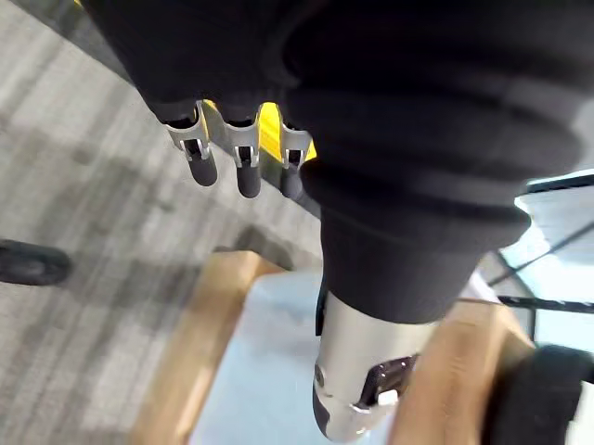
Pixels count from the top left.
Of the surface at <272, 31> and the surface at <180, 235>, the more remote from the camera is the surface at <180, 235>.
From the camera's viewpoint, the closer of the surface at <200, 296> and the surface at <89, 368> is the surface at <89, 368>.
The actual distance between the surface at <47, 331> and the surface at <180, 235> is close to 267 millimetres.
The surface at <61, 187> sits 490 millimetres from the camera.
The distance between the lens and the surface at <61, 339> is 483 millimetres.
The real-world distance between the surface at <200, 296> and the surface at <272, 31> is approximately 644 millimetres.
